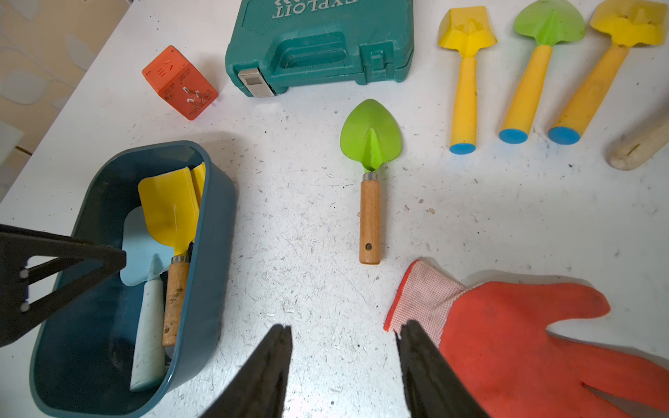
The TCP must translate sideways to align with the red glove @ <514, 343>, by 13.9 cm right.
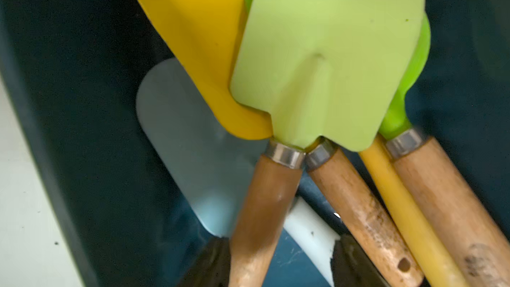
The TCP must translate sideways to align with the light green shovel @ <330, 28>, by 2.1 cm right.
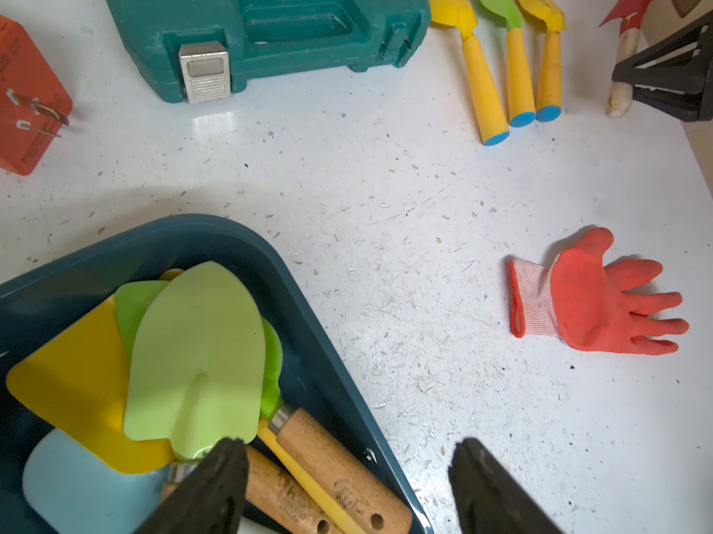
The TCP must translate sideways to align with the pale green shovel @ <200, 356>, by 8.7 cm left.
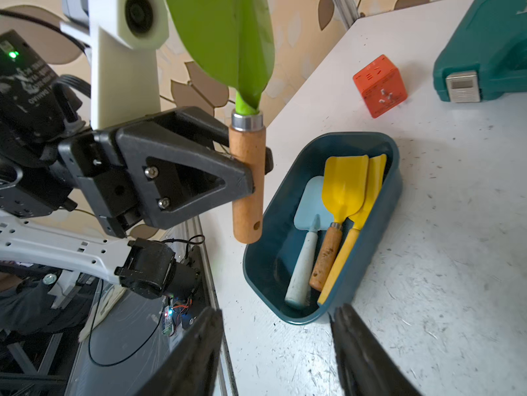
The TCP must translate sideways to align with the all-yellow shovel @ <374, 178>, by 13.4 cm right.
